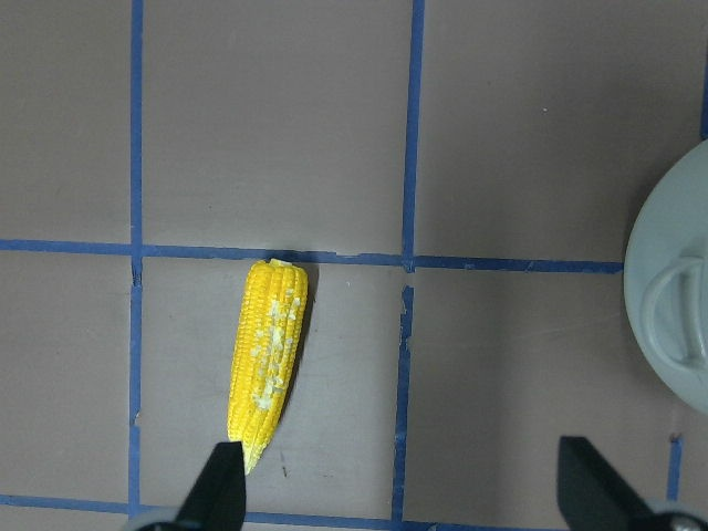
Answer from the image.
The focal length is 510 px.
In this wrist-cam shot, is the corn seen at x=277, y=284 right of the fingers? no
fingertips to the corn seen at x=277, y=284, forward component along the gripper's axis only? 0.246 m.
